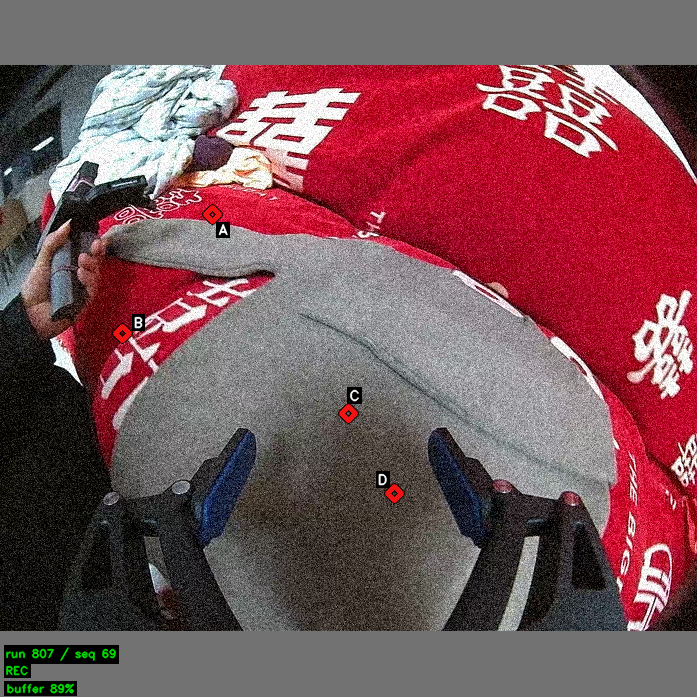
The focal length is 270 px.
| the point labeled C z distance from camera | 7 inches |
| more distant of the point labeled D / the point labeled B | the point labeled B |
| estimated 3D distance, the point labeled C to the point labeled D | 2 inches |
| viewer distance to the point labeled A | 14 inches |
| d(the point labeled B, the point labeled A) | 10 inches |
